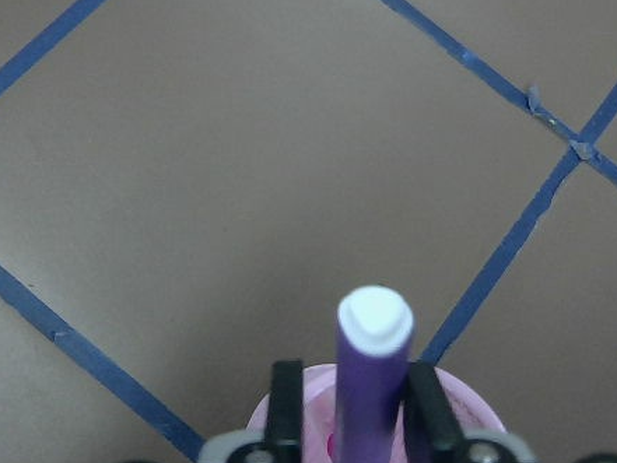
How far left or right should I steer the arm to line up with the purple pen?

0.4 centimeters to the right

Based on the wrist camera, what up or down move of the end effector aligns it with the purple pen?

2.4 centimeters up

